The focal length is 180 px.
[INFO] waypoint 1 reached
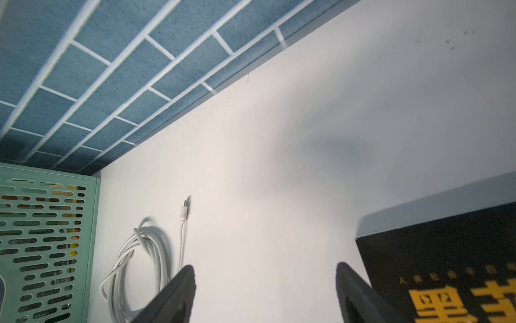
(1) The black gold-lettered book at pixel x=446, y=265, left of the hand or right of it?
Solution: right
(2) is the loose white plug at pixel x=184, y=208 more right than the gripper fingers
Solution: no
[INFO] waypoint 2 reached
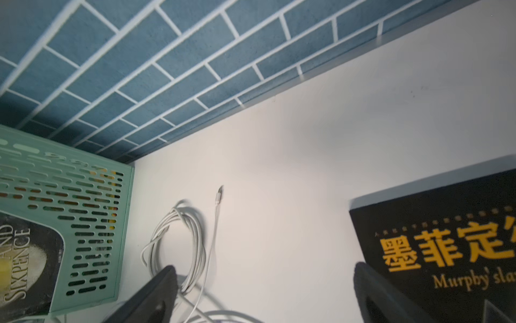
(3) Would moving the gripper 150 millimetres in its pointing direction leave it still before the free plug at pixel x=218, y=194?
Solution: yes
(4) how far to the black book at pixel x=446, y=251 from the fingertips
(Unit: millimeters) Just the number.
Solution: 184
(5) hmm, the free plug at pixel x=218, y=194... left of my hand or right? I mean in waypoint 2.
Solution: left
